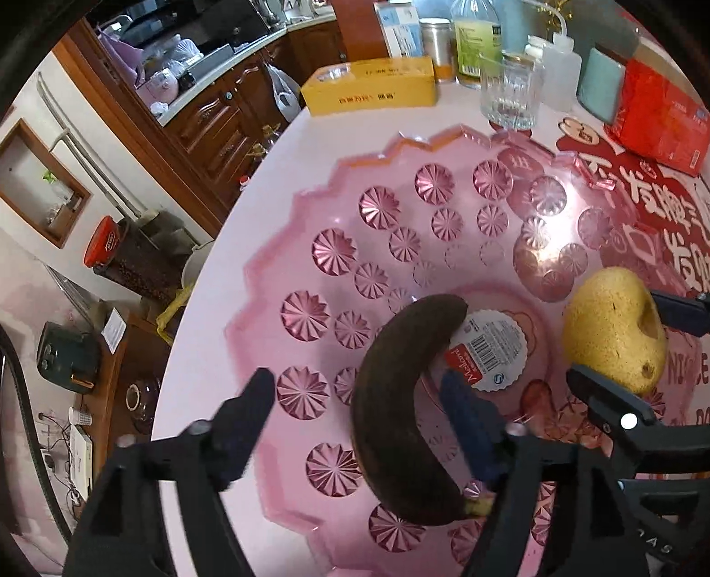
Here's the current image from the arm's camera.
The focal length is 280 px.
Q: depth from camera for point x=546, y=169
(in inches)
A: Somewhere near 5.8 inches.
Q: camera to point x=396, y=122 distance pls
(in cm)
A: Approximately 29.3 centimetres.
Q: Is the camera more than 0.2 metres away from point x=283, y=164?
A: Yes.
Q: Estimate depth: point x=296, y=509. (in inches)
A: Around 3.4 inches.
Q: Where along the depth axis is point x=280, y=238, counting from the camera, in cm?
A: The camera is 15.3 centimetres from point x=280, y=238.
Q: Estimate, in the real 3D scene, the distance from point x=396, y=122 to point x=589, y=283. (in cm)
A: About 28.4 centimetres, straight-line.
